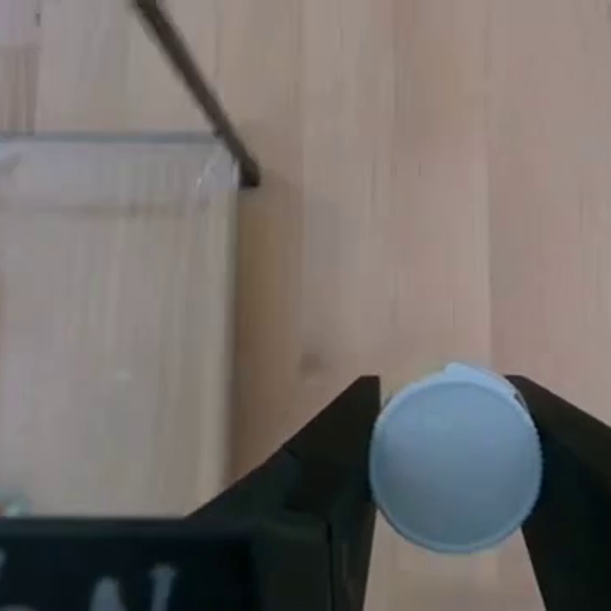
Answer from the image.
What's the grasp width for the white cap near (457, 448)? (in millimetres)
26 millimetres

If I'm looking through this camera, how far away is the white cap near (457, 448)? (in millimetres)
82 millimetres

